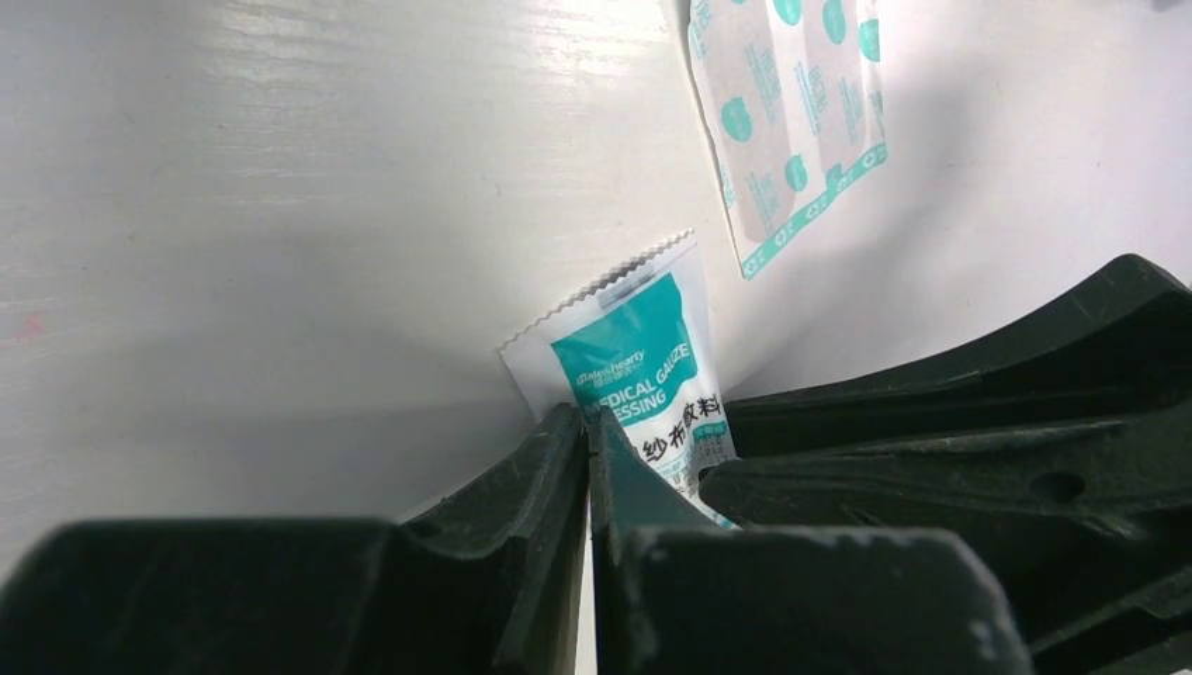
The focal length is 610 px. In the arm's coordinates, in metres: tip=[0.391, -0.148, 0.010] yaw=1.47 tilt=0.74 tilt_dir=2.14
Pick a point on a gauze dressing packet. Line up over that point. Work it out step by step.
Gauze dressing packet: at (614, 352)
Where the gripper would land: (574, 404)
Offset right in the picture ≈ 0.008 m
Offset up in the picture ≈ 0.015 m
Picture right, in the arm's axes = (cos(yaw), sin(yaw)) = (cos(1.47), sin(1.47)) = (0.101, 0.995)
Picture up, in the arm's axes = (-sin(yaw), cos(yaw)) = (-0.995, 0.101)
Move = offset right * picture right + offset up * picture up = 0.008 * (0.101, 0.995) + 0.015 * (-0.995, 0.101) = (-0.014, 0.009) m
New position = tip + move = (0.391, -0.148) + (-0.014, 0.009) = (0.377, -0.139) m
Distance to move = sqrt((-0.014)^2 + 0.009^2) = 0.017 m
Lined up before moving (within 0.02 m)? 0.017 < 0.02, so yes
